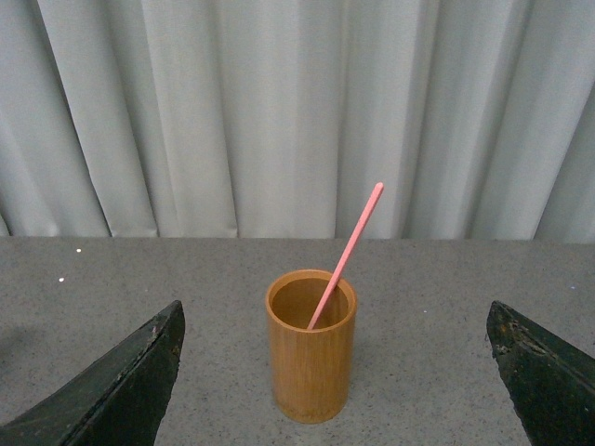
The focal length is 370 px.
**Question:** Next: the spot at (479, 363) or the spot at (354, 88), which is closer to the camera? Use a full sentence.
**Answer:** Of the spot at (354, 88) and the spot at (479, 363), the one nearer the lens is the spot at (479, 363).

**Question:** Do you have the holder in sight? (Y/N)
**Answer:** Y

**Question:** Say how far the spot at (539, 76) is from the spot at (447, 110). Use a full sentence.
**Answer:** The 3D distance between the spot at (539, 76) and the spot at (447, 110) comes to 13.2 cm.

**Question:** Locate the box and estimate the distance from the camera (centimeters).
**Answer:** I can't find the box in this picture.

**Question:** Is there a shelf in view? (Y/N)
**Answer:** N

